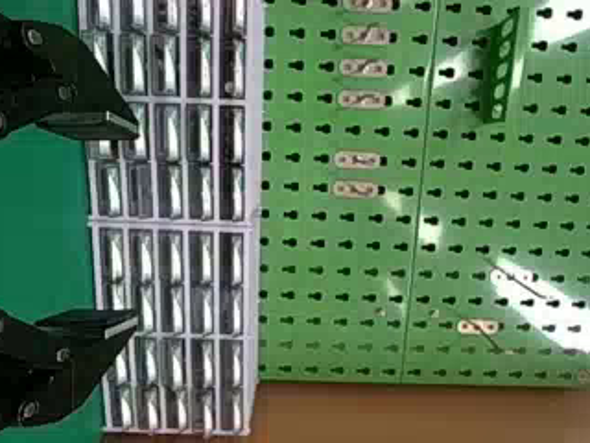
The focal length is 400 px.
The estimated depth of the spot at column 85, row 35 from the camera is 52cm.
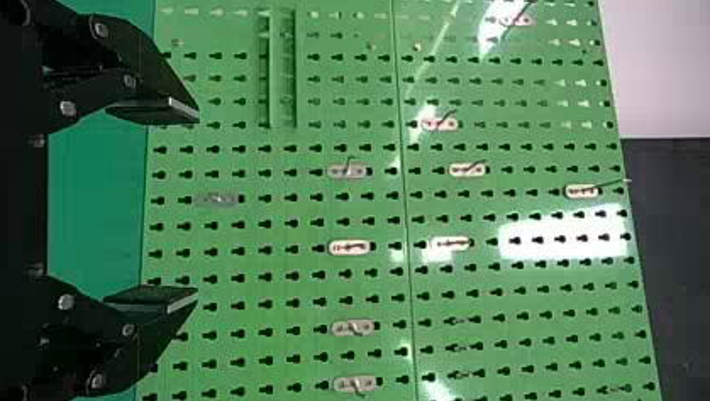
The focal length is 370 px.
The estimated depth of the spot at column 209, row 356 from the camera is 67cm.
